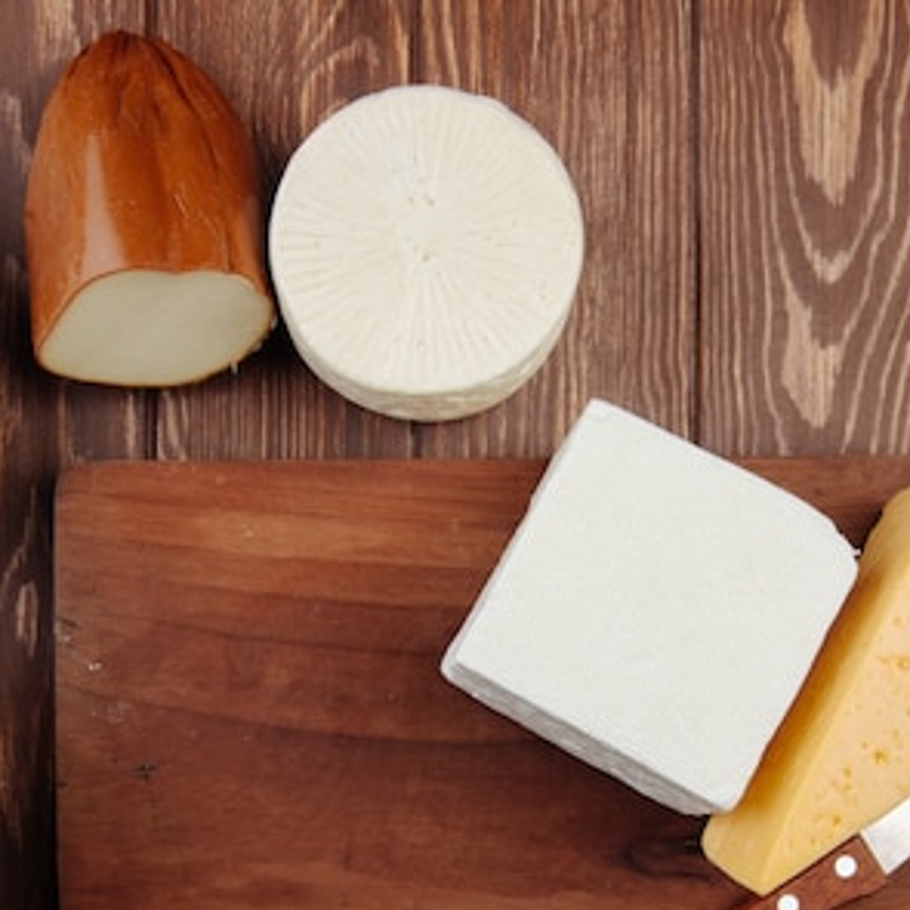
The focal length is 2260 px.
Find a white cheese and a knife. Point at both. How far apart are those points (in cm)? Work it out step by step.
White cheese: at (655, 612), depth: about 64.9 cm
Knife: at (825, 880), depth: about 68.1 cm
Offset in the image plane: about 9.8 cm
Depth offset = 68.1 - 64.9 = 3.2 cm
Straight-line distance = sqrt(offset in the image plane^2 + depth offset^2) = sqrt(9.8^2 + 3.2^2) = 10.3 cm
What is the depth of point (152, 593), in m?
0.706
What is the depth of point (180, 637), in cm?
70.6
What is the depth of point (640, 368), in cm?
73.1
